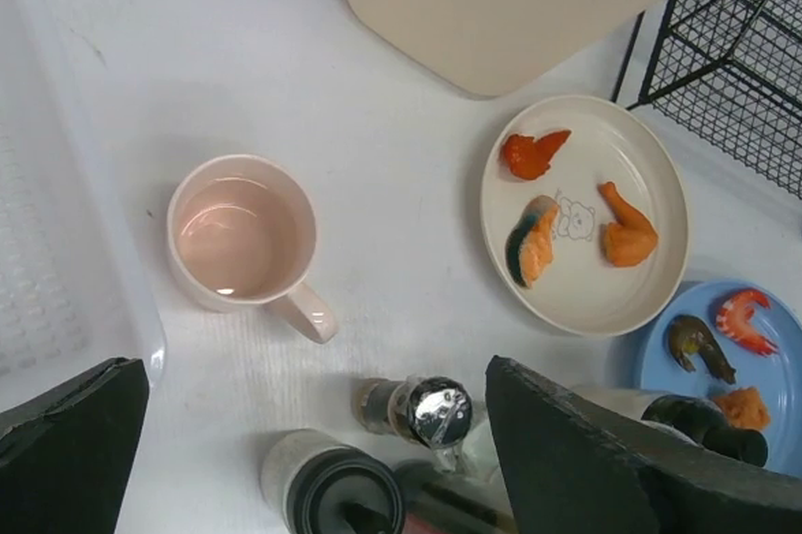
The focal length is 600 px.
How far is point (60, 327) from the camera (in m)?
0.386
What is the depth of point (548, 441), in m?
0.110
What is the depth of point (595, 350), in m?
0.492
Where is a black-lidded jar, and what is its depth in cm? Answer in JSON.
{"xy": [329, 486], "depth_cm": 31.0}
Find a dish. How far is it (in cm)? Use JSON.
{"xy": [783, 374], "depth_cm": 53.1}
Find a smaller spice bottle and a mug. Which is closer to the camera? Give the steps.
Smaller spice bottle: at (418, 409), depth ≈ 33.3 cm
Mug: at (241, 217), depth ≈ 41.8 cm
Depths: 33.3 < 41.8
Answer: smaller spice bottle
